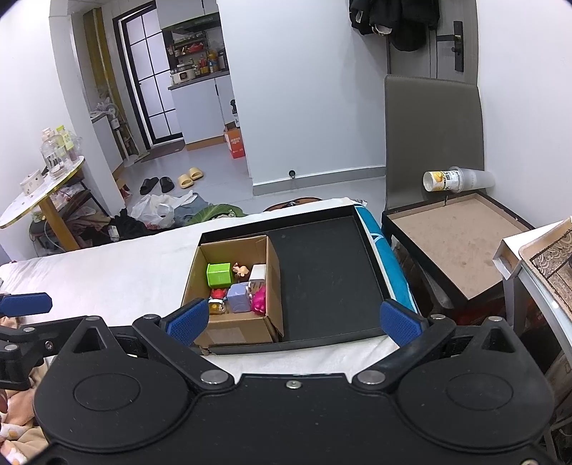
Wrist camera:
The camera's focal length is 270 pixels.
Check whether point column 272, row 180 lies at a greater depth than the dark low table @ column 457, row 246.
=> Yes.
Point column 149, row 73 and point column 337, row 243: which of them is farther from the lens?
=> Point column 149, row 73.
From the camera, how far is point column 71, row 302?
=> ~0.57 m.
How far does the camera sit from point column 153, row 104?
=> ~2.75 m.
Find out if point column 390, row 116 is farther than 0.3 m from the camera
=> Yes.
Point column 142, row 176 — depth?
=> ~2.36 m.
